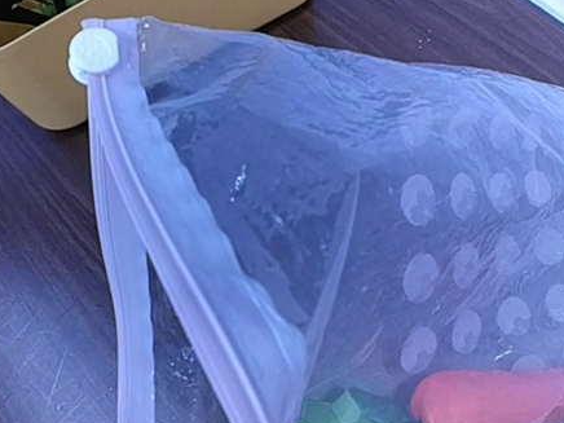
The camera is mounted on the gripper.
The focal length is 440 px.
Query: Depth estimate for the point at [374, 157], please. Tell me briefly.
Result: 34.3 cm from the camera.
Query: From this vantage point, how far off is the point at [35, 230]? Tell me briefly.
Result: Estimated at 29.5 cm.
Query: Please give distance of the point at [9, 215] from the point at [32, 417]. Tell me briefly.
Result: My estimate is 15.6 cm.
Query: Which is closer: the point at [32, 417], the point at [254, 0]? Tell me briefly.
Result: Going with the point at [32, 417].
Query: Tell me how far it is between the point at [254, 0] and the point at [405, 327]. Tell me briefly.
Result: They're about 26.0 cm apart.
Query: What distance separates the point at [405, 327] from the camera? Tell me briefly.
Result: The camera is 28.7 cm from the point at [405, 327].
